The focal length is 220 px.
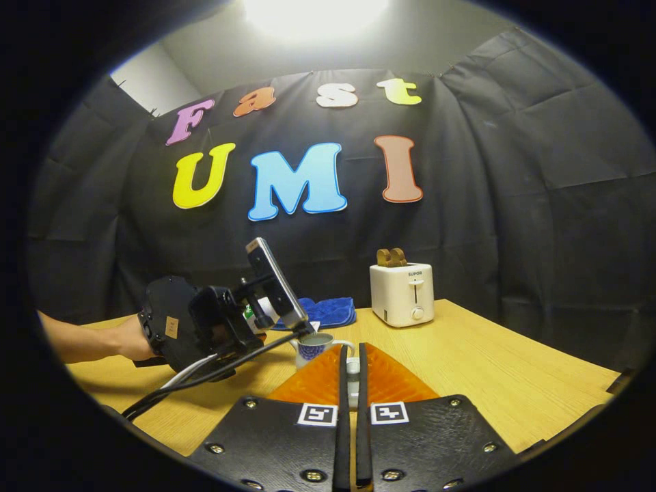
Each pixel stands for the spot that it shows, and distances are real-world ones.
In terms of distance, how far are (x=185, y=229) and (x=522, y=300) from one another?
1.252 metres

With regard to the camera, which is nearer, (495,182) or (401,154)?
(495,182)

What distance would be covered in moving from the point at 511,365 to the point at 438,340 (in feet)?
0.600

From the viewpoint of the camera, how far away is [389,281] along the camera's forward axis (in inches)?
19.44

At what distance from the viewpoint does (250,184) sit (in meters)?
0.781

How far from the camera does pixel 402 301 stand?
0.474m

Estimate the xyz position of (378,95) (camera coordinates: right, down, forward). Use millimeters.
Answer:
(223, -834, 795)

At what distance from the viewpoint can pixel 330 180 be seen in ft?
2.474

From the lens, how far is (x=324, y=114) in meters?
0.804

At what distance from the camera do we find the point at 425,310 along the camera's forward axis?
0.467m

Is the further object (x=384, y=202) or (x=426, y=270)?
(x=384, y=202)

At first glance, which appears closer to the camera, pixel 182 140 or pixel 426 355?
pixel 426 355

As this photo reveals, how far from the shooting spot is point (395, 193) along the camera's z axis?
2.415ft

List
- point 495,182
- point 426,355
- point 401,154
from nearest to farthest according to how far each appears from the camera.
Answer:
point 426,355, point 495,182, point 401,154

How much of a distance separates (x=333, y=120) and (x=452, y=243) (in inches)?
29.39

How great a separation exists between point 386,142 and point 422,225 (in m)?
0.402

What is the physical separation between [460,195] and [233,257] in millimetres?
884

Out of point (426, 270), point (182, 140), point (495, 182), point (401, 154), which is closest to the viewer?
point (426, 270)

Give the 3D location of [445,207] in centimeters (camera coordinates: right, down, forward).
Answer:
(42.9, -16.6, 71.1)

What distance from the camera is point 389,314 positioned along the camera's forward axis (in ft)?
1.619

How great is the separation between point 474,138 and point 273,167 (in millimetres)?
800

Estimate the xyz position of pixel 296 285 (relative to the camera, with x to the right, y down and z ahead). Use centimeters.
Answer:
(-11.0, 15.5, 74.8)

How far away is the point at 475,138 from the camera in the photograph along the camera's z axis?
1.962 ft
